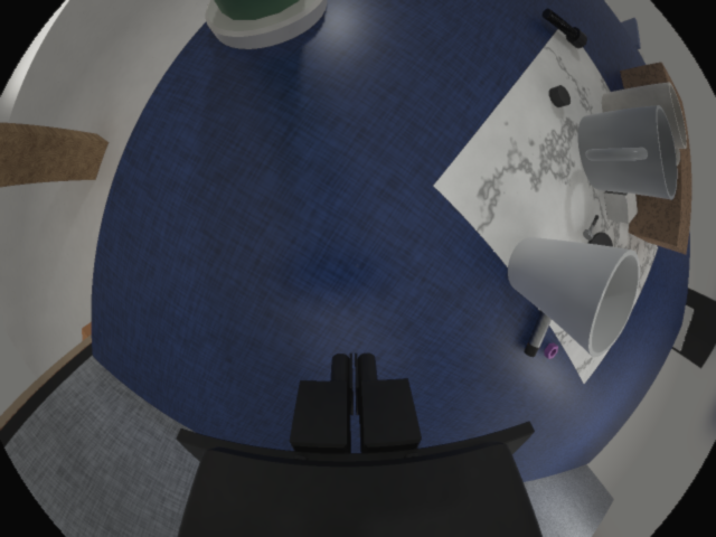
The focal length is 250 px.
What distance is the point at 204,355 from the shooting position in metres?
0.17

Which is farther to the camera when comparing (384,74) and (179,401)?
(179,401)

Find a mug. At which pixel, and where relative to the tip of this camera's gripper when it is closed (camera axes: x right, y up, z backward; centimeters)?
(611,170), offset (23.4, 13.9, -1.3)

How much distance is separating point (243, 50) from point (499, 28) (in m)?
0.22

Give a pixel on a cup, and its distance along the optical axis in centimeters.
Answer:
[578, 286], 9.9 centimeters

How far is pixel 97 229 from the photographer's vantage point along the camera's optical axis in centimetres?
86.1

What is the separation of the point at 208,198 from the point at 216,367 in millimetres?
138

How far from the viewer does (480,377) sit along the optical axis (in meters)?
0.21

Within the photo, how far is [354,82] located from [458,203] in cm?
10.9

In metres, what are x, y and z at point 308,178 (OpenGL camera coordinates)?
(-0.031, 0.056, -0.145)

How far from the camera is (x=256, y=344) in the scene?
173 millimetres

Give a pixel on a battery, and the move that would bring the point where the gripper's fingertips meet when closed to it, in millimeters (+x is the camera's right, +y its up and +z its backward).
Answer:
[537,335], offset (177, -16, -77)

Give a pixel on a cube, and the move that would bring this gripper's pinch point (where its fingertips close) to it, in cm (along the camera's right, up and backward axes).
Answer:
(620, 206), offset (28.7, 11.6, -3.8)

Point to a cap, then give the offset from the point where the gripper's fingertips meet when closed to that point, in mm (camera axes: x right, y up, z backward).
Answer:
(559,96), offset (181, 201, -13)

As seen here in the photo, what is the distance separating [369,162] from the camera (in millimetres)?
146

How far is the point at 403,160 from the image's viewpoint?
14.8cm

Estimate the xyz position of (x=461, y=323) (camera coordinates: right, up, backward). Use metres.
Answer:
(0.085, -0.045, -0.187)

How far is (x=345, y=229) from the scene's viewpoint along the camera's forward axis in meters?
0.16

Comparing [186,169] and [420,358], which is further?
[420,358]

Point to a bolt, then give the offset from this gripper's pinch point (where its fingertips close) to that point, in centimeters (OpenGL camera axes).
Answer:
(587, 232), offset (23.4, 8.6, -5.7)

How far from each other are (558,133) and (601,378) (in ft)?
1.52

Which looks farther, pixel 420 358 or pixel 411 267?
pixel 420 358

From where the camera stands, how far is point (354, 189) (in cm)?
15.0
